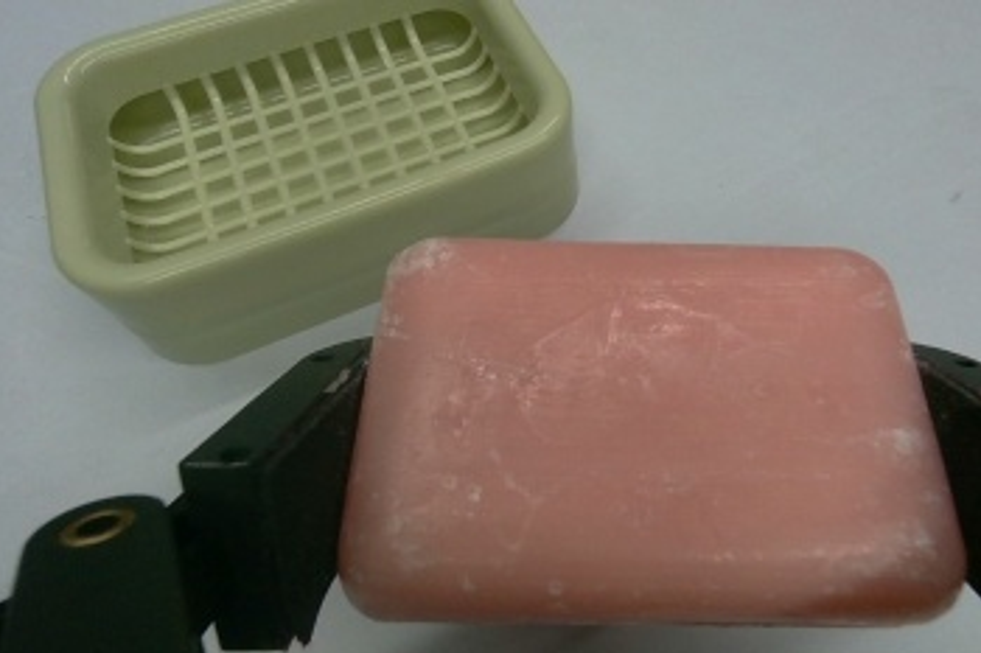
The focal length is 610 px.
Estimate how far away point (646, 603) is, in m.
0.067
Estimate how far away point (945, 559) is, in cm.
6.9
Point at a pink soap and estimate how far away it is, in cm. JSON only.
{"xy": [651, 432], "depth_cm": 7.4}
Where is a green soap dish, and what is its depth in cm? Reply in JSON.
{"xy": [309, 155], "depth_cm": 16.1}
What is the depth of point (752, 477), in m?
0.072
